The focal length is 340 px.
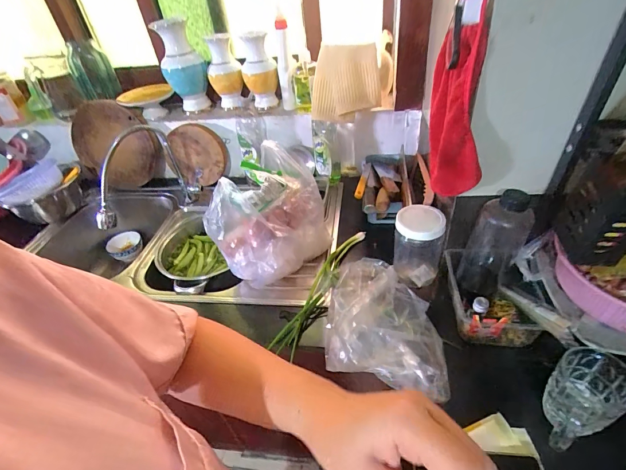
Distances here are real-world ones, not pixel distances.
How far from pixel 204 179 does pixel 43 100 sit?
1.889ft

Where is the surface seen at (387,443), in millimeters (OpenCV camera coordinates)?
(43, 121, 197)

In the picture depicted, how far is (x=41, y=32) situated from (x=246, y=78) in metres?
0.661

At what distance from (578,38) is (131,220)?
49.35 inches

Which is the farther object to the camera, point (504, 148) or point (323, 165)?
point (323, 165)

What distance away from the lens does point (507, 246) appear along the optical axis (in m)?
0.585

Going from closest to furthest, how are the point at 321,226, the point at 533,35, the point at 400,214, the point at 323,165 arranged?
the point at 533,35 → the point at 400,214 → the point at 321,226 → the point at 323,165

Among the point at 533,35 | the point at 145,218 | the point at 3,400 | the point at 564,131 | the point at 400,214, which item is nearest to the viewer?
the point at 3,400

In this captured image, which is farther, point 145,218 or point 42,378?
point 145,218

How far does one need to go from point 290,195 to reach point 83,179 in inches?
33.02

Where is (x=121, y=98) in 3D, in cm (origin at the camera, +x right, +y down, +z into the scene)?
(-57.7, -41.1, 102.6)

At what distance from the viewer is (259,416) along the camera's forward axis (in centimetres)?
29.7

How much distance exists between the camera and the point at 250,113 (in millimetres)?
1004

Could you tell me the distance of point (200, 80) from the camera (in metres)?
1.011

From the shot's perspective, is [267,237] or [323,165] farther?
[323,165]

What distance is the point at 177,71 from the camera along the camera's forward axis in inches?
39.17

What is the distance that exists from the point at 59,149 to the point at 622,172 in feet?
4.707

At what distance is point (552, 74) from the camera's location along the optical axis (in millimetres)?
475

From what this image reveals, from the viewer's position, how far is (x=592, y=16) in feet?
1.367

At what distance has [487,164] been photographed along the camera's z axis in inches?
22.24

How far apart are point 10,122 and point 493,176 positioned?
1444 millimetres

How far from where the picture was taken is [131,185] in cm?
113.5

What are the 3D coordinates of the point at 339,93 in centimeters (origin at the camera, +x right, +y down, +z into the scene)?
(8.5, -45.9, 110.5)
